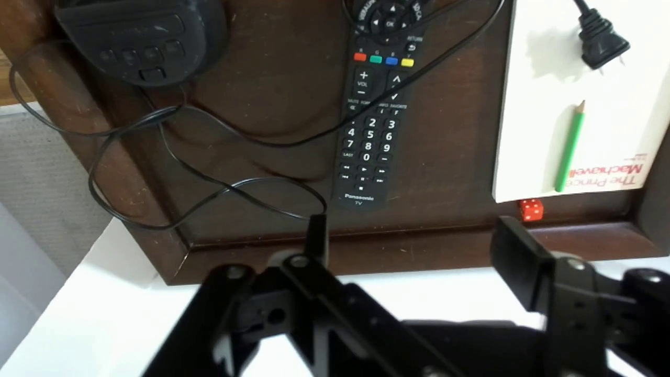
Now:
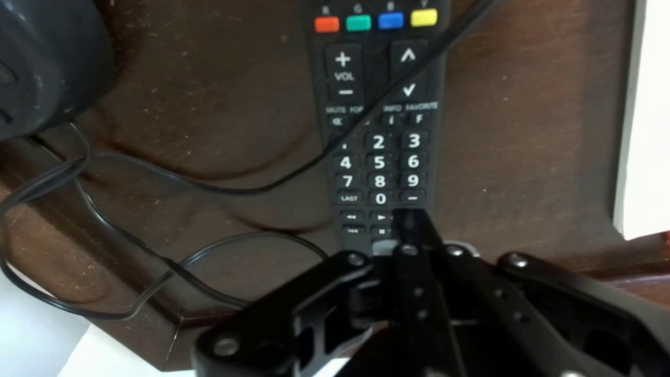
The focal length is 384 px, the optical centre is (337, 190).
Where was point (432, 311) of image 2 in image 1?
on the gripper
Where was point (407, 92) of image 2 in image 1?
[393, 97]
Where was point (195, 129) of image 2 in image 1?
[256, 100]
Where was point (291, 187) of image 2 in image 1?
[306, 147]
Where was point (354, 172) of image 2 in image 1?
[355, 138]
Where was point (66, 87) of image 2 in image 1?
[204, 63]
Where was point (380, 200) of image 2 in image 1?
[365, 158]
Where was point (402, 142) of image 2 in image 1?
[385, 124]
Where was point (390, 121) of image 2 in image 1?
[381, 112]
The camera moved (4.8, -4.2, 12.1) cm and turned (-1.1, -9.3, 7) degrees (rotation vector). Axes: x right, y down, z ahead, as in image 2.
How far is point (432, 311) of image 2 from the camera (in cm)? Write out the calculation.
In image 1: it moves with the camera, so can't triangulate
Depth by eye ~ 9.0 cm
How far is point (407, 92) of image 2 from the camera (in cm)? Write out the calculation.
In image 1: (393, 97)
Lens distortion: small
With the camera's turn undone = (393, 97) rotated by (1.1, 9.3, -7) degrees = (446, 75)
Disparity in x = 446 - 407 = 39 px
Pixels from centre = 446 - 337 = 109 px
Depth = (focal length * move right - pixels from centre * move ahead) / disparity = (384 * 4.8 - 109 * 12.1) / 39 = (1843.2 - 1318.9) / 39 = 524.3 / 39 = 13.4 cm
